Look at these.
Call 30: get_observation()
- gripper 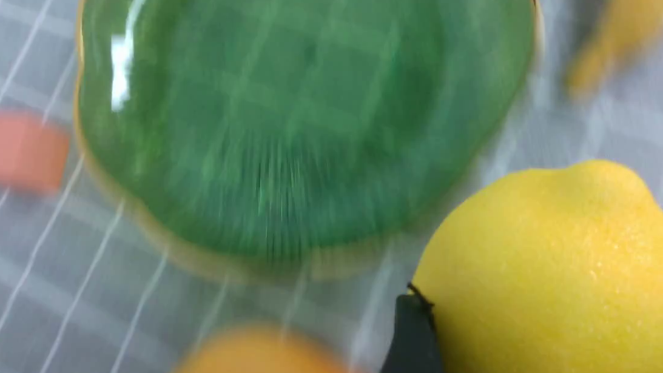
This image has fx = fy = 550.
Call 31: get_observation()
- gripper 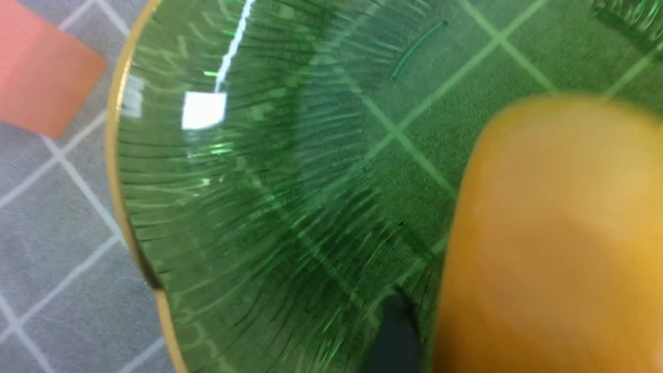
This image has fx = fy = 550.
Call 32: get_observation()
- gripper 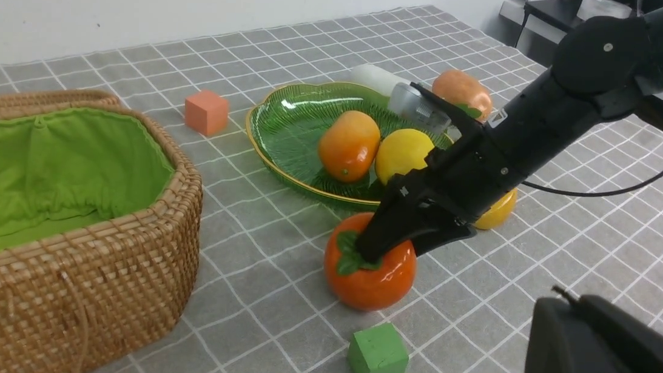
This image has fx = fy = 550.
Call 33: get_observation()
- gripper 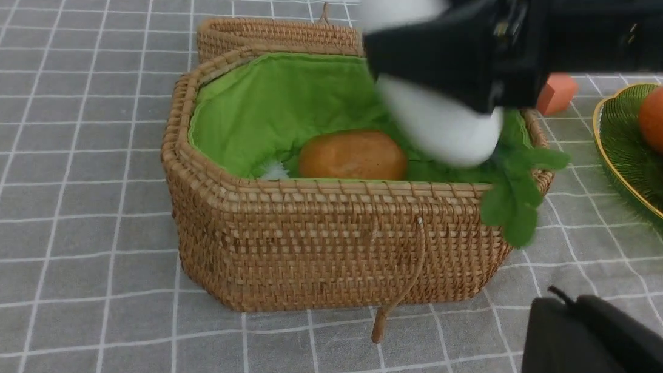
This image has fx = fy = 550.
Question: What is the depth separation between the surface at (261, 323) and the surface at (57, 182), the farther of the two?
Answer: 7.5 cm

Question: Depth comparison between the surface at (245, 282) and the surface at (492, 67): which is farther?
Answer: The surface at (245, 282)

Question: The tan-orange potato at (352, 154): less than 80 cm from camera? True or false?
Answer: True

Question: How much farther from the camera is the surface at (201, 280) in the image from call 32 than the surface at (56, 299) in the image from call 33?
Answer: 9.0 cm

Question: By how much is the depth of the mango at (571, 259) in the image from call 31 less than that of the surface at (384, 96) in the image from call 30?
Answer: 22.6 cm

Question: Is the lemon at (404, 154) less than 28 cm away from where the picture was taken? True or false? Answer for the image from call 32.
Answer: False

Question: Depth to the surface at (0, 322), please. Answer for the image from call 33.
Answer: 39.2 cm

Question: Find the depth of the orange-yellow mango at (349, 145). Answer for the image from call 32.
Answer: 62.0 cm

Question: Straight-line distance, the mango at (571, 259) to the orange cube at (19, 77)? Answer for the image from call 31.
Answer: 18.6 cm

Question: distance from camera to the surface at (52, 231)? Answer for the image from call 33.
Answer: 44.9 cm

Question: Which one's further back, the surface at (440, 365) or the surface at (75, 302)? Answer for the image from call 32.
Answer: The surface at (440, 365)

